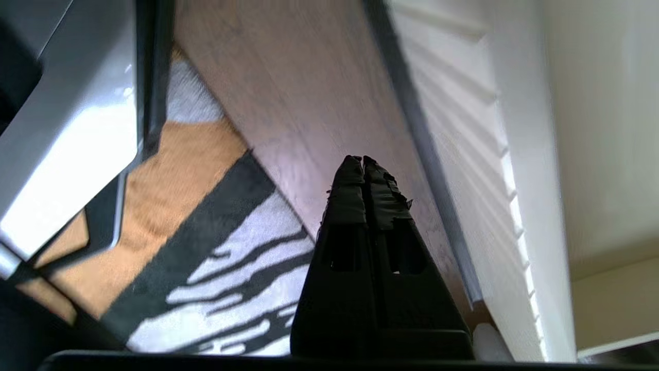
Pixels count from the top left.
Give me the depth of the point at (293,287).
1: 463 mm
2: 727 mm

2

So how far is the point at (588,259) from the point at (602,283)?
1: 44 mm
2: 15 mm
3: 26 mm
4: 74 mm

3

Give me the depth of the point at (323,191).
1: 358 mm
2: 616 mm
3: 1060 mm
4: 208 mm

2

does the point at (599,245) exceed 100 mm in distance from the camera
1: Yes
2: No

1

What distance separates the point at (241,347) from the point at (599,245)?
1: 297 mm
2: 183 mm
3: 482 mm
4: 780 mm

4

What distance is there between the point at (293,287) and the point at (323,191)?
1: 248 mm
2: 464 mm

1

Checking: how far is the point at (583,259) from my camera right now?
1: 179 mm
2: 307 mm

2

